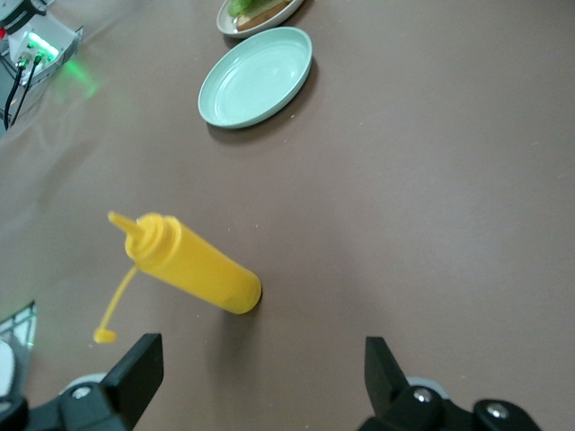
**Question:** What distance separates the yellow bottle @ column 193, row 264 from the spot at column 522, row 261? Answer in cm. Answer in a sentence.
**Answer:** The straight-line distance between the yellow bottle @ column 193, row 264 and the spot at column 522, row 261 is 26.3 centimetres.

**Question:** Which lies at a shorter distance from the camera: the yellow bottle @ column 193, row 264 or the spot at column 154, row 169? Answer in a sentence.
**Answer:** Checking the yellow bottle @ column 193, row 264 against the spot at column 154, row 169, the one with less depth is the yellow bottle @ column 193, row 264.

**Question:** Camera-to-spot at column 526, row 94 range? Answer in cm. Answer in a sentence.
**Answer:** Judging by eye, the spot at column 526, row 94 is 34.0 centimetres from the camera.

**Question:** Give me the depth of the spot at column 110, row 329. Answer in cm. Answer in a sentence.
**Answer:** In this image, the depth of the spot at column 110, row 329 is roughly 44.1 centimetres.

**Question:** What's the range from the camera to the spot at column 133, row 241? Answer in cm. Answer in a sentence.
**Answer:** From the viewpoint of this photo, the spot at column 133, row 241 is 25.9 centimetres away.

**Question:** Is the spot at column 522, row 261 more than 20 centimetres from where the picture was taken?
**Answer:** yes

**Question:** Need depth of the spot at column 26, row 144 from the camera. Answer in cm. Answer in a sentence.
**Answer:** Seen from the camera, the spot at column 26, row 144 lies at a depth of 87.3 centimetres.

